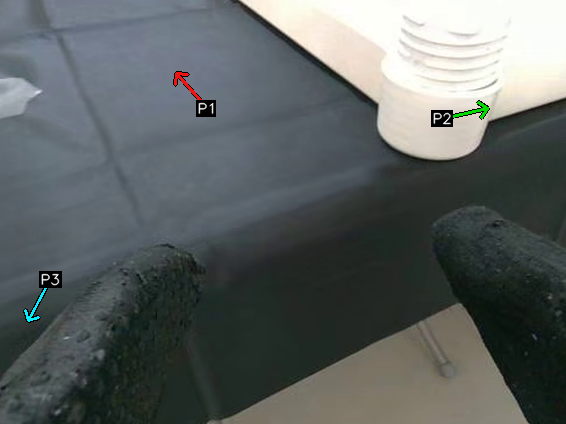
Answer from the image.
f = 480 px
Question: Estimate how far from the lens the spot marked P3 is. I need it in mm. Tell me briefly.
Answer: Around 168 millimetres.

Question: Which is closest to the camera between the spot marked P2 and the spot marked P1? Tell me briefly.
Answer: The spot marked P2 is closer to the camera.

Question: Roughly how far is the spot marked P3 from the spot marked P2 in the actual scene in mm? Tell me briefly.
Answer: Just about 203 millimetres.

